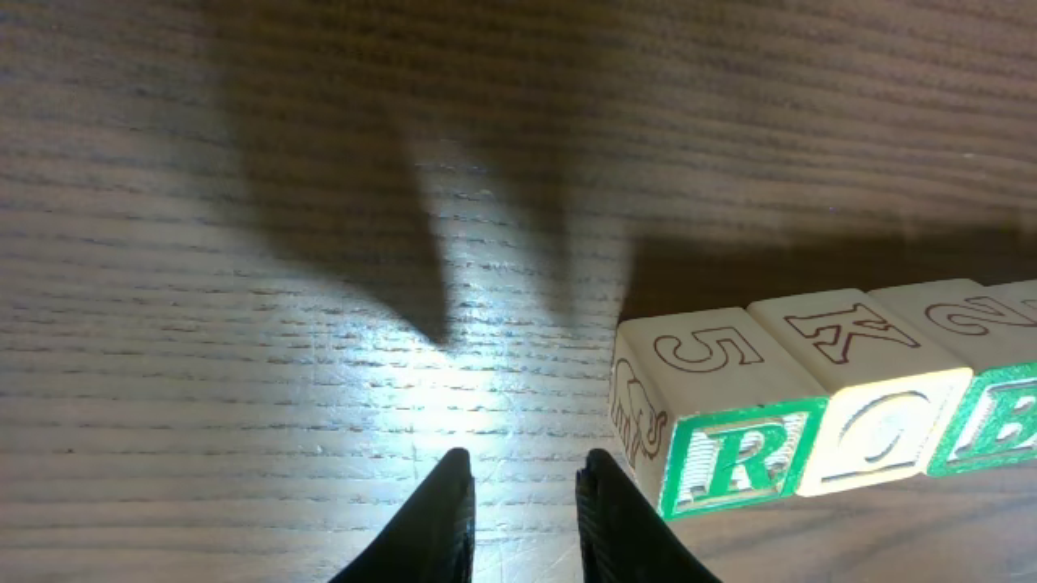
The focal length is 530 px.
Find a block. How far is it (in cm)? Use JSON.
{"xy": [895, 379], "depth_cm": 9.2}
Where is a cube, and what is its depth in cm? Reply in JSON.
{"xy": [966, 316], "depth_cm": 10.9}
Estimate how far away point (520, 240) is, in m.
0.100
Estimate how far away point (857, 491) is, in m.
0.164
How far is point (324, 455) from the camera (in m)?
0.117
